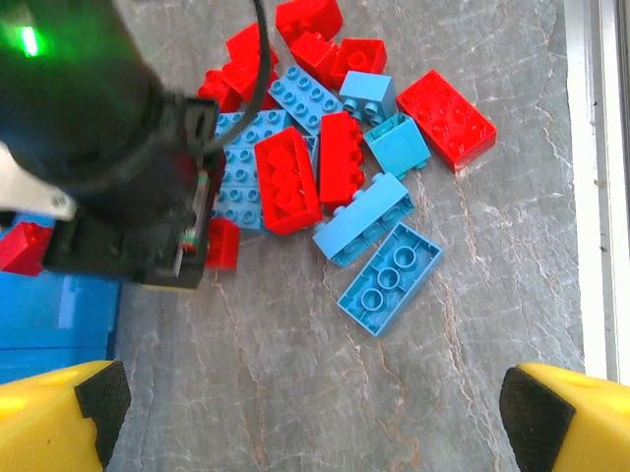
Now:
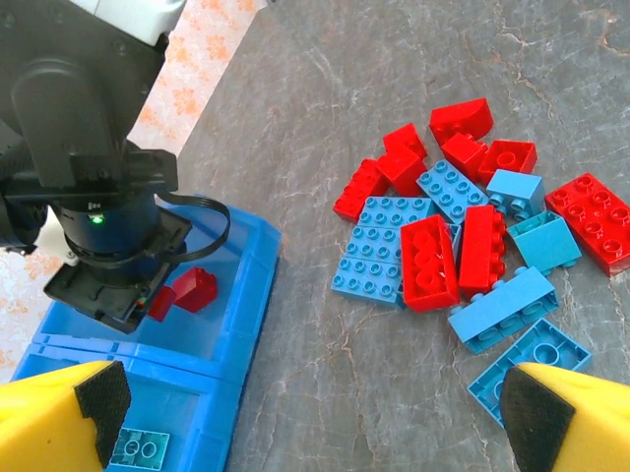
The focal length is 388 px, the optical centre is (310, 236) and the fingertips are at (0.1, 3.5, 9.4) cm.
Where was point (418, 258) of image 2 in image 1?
[275, 178]
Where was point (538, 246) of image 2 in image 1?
[393, 150]
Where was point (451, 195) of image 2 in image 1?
[305, 104]
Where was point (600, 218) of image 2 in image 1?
[445, 116]
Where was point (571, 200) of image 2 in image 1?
[419, 99]
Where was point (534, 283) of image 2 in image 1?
[390, 189]
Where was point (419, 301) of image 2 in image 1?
[282, 223]
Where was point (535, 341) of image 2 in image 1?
[395, 246]
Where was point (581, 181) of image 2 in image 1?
[427, 79]
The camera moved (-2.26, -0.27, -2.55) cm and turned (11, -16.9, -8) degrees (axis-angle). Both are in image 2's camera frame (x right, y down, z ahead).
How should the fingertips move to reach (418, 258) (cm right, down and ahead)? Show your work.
Same point in image 1: (275, 178)
Lens distortion: small
With the camera's turn undone = (275, 178) rotated by (-11, 16.9, 8) degrees = (394, 257)
Parallax in x = 394 − 418 = -24 px
Pixels from centre = 394 − 310 = 84 px
Depth = (focal length × move right − pixels from centre × move ahead) ÷ parallax = (388 × (-2.26) − 84 × (-2.55)) ÷ (-24) = (-876.88 − (-214.2)) ÷ (-24) = -662.68 ÷ (-24) = 27.6 cm
Right of the camera = (x − centre x) × depth ÷ focal length = (418 − 310) × 27.6 ÷ 388 = 7.7 cm
Down from the camera = (y − centre y) × depth ÷ focal length = (258 − 236) × 27.6 ÷ 388 = 1.6 cm
From the fingertips = (right, down, depth) − fingertips = (7.7, 1.6, 27.6) − (0.1, 3.5, 9.4) = (7.6, -1.9, 18.2) cm
Is that point where the fingertips would close? no
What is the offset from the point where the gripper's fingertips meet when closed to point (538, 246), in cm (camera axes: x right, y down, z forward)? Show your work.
Same point in image 1: (393, 150)
Lens distortion: small, but the shift is too small to rely on once the turn is undone
Estimated depth ≈ 25.1 cm
Right of the camera ≈ 14.9 cm
Down from the camera ≈ 0.6 cm
From the fingertips = (right, down, depth) − fingertips = (14.9, 0.6, 25.1) − (0.1, 3.5, 9.4) = (14.8, -2.9, 15.7) cm
Is that point where the fingertips would close? no
